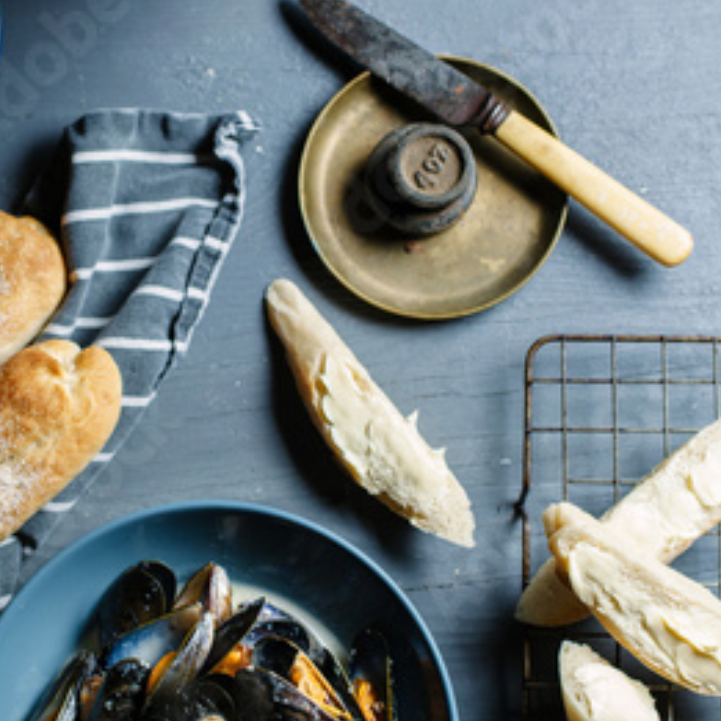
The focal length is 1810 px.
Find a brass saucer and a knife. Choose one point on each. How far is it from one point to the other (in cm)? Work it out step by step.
Brass saucer: at (448, 255), depth ≈ 93.8 cm
Knife: at (490, 120), depth ≈ 91.9 cm
Difference across the image ≈ 7.0 cm
Depth difference = 93.8 - 91.9 = 1.9 cm
Distance = sqrt(difference across the image^2 + depth difference^2) = sqrt(7.0^2 + 1.9^2) = 7.3 cm
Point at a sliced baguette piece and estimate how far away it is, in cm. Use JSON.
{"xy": [366, 421], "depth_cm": 91.5}
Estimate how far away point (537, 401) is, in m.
0.935
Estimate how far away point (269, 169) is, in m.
0.953
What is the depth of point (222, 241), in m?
0.936
